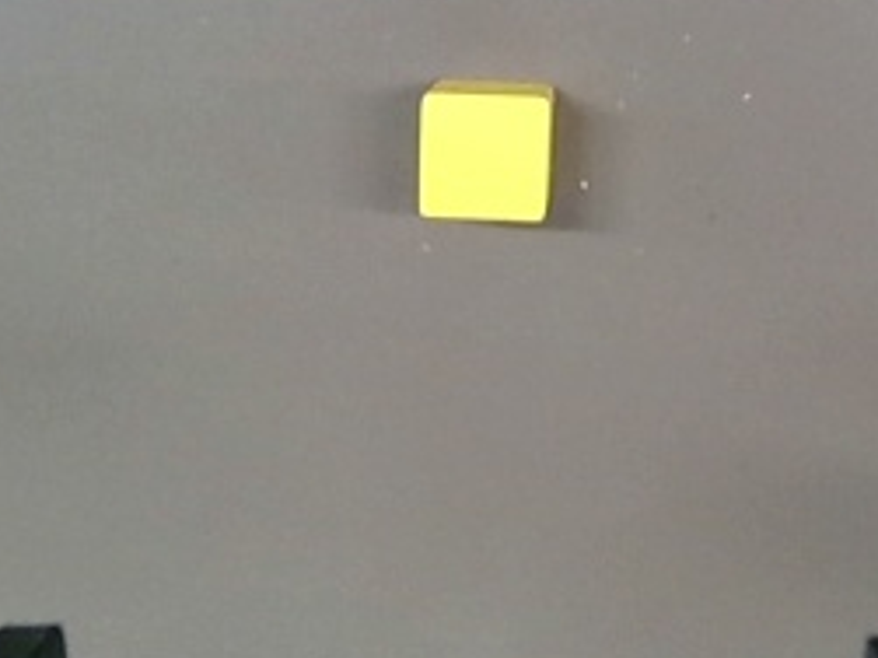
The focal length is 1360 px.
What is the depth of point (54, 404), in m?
0.603
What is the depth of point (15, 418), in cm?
60.5
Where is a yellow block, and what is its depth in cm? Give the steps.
Pixel: (484, 134)
Edge pixels: (487, 82), (487, 218)
Apparent size = 218 - 82 = 136 px
True size: about 5.3 cm
Distance from the camera = focal length * true size / apparent size = 1360 * 5.3 / 136 = 53.0 cm
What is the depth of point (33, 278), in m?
0.593
